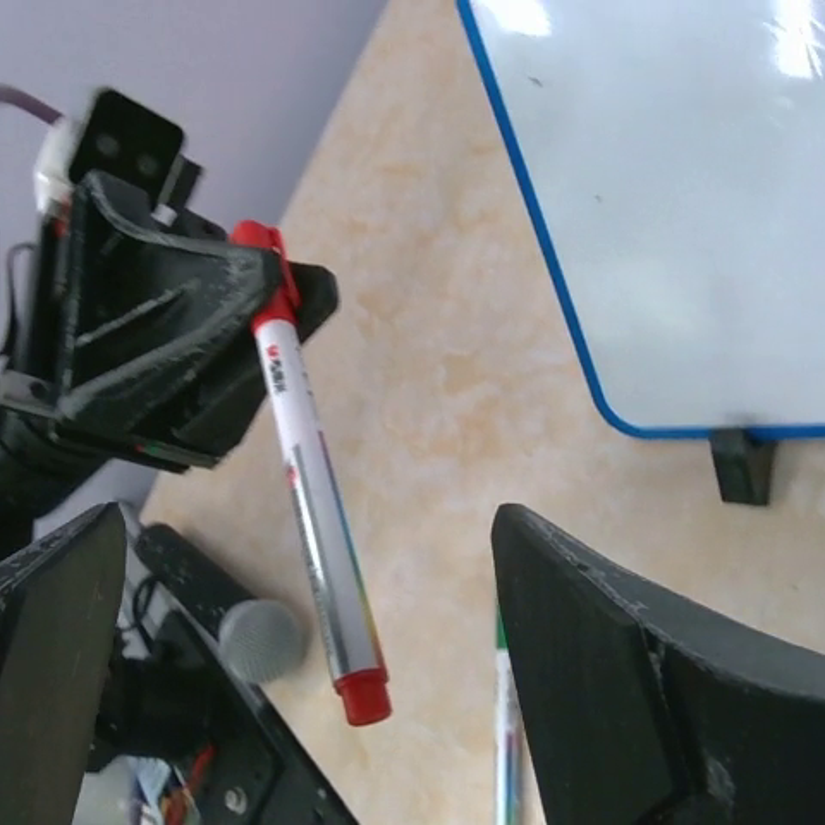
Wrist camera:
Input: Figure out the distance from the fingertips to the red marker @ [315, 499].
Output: ~0.012 m
